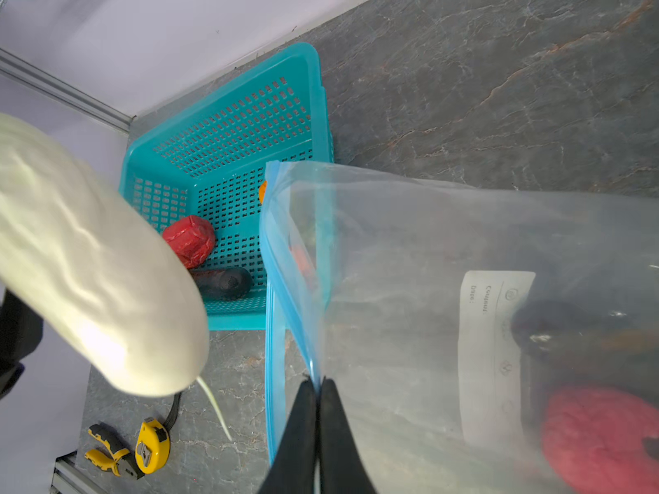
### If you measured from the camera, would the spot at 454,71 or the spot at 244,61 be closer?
The spot at 454,71.

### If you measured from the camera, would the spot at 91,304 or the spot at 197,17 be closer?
The spot at 91,304.

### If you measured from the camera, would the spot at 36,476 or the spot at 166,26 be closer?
The spot at 166,26.

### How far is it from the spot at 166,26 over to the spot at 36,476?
83.2 cm.

